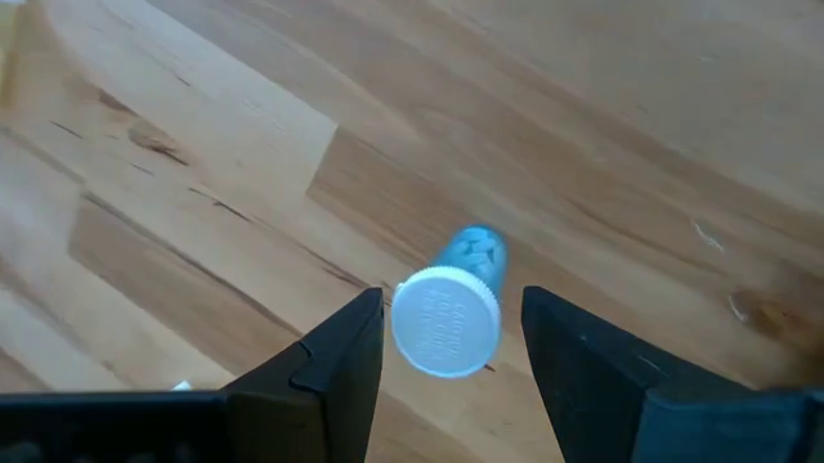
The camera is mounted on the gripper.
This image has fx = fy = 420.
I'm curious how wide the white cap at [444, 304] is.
2.5 cm
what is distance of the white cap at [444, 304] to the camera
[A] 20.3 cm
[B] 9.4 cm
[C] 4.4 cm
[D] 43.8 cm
[B]
